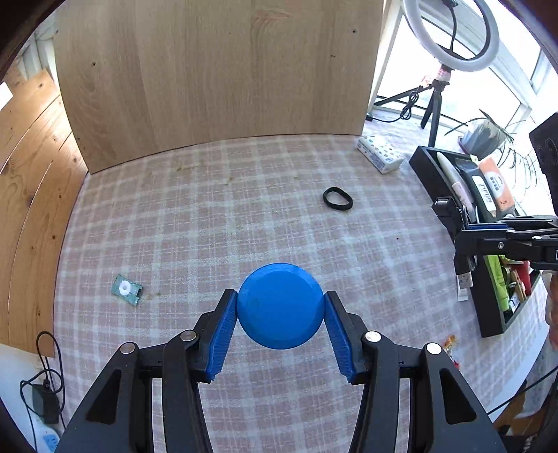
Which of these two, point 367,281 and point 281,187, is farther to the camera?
point 281,187

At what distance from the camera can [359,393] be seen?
0.179m

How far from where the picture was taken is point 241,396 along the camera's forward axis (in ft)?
0.568

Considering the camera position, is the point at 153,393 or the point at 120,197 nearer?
the point at 153,393

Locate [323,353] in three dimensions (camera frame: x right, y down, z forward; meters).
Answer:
(0.044, 0.124, 0.201)

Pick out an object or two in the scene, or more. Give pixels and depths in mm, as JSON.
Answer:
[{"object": "blue disc", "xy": [280, 305], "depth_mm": 108}, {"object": "wooden back panel", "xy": [216, 76], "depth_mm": 246}, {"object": "dangling USB plug", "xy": [464, 278], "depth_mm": 243}]

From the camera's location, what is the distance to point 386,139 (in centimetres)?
38.7

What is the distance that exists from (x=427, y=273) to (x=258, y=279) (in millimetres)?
260

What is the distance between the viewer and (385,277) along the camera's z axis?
0.801ft

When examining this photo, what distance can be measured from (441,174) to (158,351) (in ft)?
1.366

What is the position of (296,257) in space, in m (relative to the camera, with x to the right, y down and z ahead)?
(0.017, 0.025, 0.249)

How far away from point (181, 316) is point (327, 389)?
175 mm

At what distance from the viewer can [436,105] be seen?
308mm

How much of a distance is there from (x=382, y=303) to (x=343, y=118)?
0.317m

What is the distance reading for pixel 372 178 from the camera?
1.055 ft

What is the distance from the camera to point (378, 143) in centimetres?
32.6

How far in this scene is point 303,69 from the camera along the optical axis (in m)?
0.262

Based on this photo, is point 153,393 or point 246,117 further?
point 246,117
